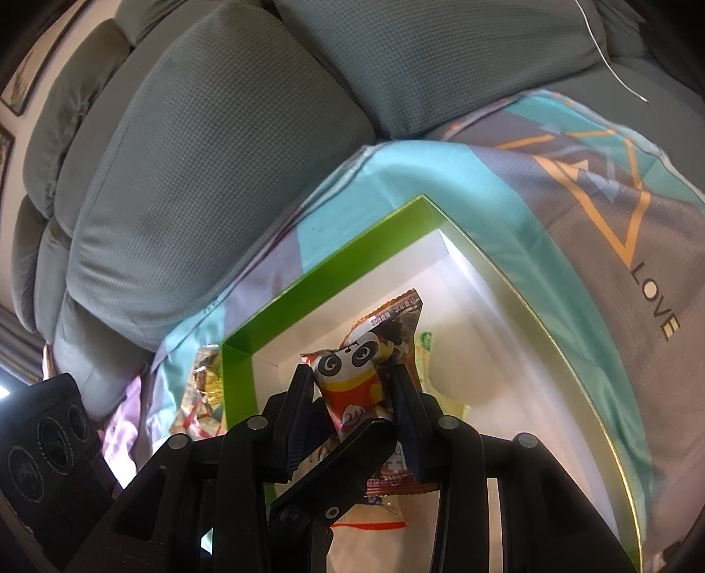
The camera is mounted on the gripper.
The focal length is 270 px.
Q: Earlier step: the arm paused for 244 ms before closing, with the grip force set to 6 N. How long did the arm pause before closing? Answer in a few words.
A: 244 ms
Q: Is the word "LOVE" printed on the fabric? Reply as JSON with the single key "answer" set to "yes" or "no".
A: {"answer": "yes"}
Q: Report the depth value at the panda packet at pixel <353, 375>. Reply in plain English.
A: About 10.5cm from the camera.
Q: Pixel <151, 381> or pixel <358, 526>: which one is farther away from the camera? Reply in plain English.
A: That would be pixel <151, 381>.
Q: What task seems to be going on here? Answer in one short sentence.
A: The gripper is moving small wrapped snacks into or out of a box.
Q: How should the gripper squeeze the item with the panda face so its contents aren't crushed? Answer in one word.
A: Gently
